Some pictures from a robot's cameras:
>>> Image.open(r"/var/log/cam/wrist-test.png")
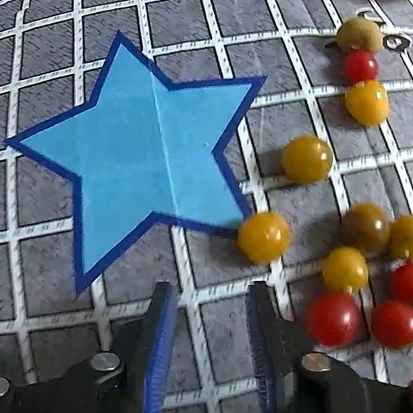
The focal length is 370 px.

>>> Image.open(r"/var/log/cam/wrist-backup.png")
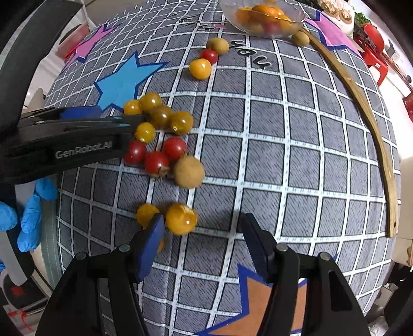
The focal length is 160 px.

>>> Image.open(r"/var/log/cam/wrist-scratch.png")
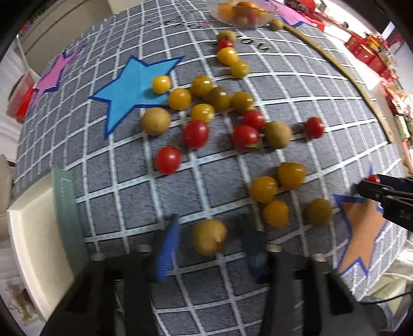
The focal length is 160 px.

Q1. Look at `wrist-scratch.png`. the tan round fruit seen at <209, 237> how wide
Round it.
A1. 1 in

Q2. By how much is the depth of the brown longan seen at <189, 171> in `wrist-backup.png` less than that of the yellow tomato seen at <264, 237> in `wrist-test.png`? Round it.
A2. 1 in

